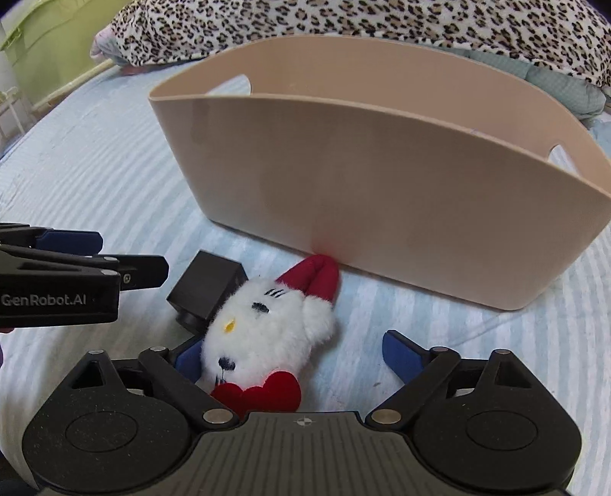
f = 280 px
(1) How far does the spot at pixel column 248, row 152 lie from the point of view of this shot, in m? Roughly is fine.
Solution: 0.13 meters
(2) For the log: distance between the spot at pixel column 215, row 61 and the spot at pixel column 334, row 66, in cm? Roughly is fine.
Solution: 12 centimeters
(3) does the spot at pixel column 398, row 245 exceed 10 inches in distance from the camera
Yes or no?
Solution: No
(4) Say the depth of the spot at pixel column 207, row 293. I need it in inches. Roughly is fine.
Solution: 6 inches
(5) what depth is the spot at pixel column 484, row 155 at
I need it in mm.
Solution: 82 millimeters
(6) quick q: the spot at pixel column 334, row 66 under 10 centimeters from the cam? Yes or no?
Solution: No
